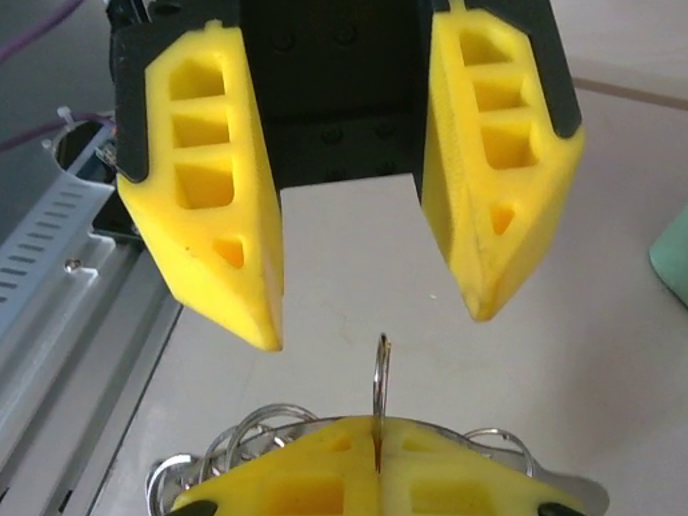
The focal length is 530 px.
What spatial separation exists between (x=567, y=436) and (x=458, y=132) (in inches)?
10.75

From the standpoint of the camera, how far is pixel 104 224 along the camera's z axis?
375mm

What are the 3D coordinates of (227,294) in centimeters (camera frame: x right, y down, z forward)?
(-2.0, 0.6, 8.9)

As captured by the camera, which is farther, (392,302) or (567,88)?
(392,302)

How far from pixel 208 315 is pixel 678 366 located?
1.211 feet

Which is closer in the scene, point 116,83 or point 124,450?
point 116,83

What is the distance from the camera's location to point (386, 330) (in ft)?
1.147

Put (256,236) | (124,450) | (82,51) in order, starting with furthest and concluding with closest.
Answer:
(82,51), (124,450), (256,236)

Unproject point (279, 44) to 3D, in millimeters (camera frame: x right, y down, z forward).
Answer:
(-16, -54, 133)

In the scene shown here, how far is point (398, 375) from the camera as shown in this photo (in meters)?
0.327

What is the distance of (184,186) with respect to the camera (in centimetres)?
10.0

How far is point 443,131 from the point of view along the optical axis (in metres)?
0.108

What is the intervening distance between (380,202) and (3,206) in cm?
27.9

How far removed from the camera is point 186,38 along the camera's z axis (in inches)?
4.40

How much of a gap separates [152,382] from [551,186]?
0.896 ft

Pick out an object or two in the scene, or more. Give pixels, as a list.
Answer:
- keyring (380, 368)

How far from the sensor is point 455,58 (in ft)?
0.349

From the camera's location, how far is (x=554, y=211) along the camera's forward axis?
98mm
